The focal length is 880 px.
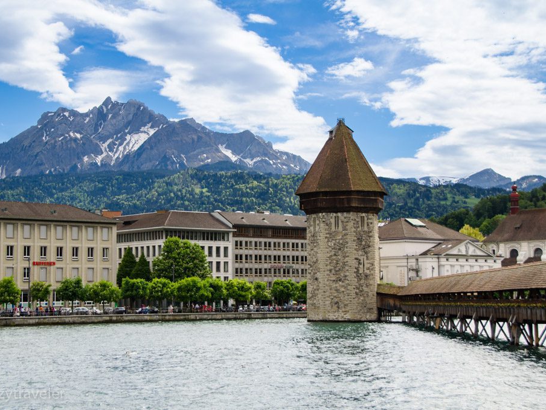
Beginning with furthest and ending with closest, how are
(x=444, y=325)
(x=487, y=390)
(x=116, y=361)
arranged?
(x=444, y=325) → (x=116, y=361) → (x=487, y=390)

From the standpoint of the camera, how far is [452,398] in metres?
29.6

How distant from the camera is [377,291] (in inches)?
3057

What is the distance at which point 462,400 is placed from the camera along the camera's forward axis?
95.7 feet

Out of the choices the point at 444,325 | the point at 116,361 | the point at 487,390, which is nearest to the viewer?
the point at 487,390

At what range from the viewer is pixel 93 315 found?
7752 centimetres

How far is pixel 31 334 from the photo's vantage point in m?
60.8

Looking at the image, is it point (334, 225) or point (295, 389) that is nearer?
point (295, 389)

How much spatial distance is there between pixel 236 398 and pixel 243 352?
1630cm

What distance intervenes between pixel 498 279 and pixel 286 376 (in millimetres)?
17578

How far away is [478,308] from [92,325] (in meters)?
34.7

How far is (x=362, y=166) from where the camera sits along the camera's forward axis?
261 feet

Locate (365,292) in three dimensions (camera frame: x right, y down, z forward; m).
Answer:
(8.06, 7.59, 76.88)

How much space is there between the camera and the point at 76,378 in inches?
1403

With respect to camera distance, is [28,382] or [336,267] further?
[336,267]

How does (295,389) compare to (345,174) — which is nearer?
(295,389)

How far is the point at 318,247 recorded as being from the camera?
7751 cm

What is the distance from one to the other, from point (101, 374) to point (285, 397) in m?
9.89

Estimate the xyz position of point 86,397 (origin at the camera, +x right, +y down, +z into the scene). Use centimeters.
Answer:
(-647, 668, 3055)

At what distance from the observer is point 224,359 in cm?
4266

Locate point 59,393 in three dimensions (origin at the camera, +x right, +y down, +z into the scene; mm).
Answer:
(-7621, 6738, 31404)

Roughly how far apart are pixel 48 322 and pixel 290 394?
1851 inches

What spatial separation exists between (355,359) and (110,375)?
12.0 meters
